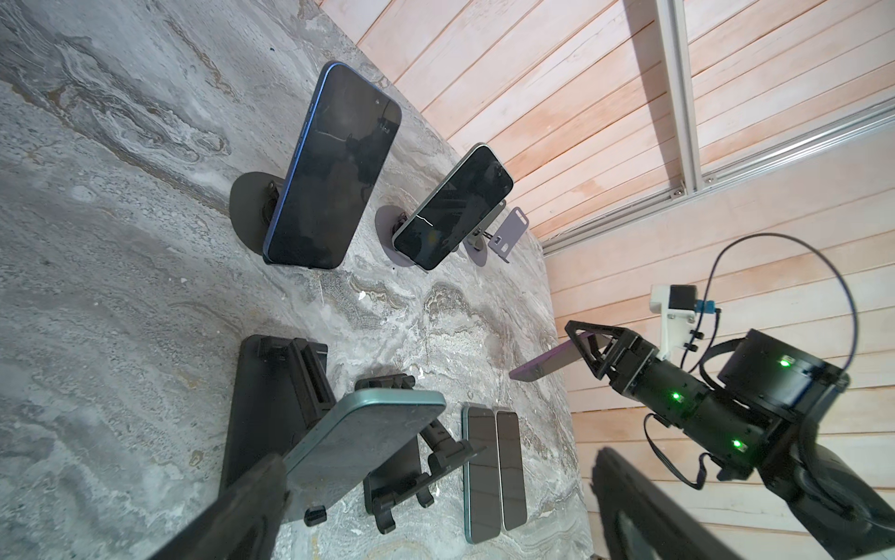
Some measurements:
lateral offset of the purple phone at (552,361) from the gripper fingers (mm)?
Right by 162 millimeters
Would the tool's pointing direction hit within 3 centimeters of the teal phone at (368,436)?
No
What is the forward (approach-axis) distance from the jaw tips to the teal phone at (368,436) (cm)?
Approximately 5.2 centimeters
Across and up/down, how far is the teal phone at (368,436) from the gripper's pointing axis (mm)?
Left by 38 millimeters, down by 53 millimeters
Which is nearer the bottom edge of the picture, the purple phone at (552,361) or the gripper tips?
The gripper tips
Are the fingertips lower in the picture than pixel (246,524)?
No
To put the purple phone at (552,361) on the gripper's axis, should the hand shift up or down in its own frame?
Down
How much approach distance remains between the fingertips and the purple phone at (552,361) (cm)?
Approximately 29.6 centimeters
